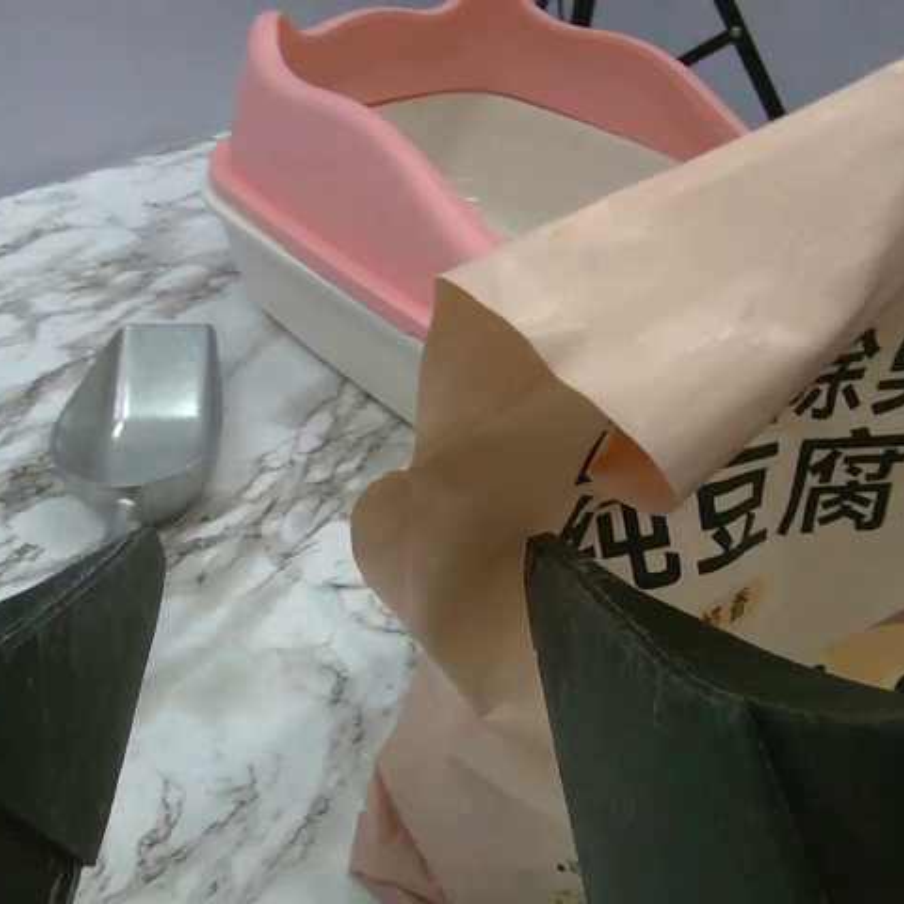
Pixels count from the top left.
Do you know how far the fingertips are from the grey metal scoop?
Answer:
0.275 meters.
fingertips to the bag at [703, 377] under 0.13 meters? Reply YES or NO.
Answer:
YES.
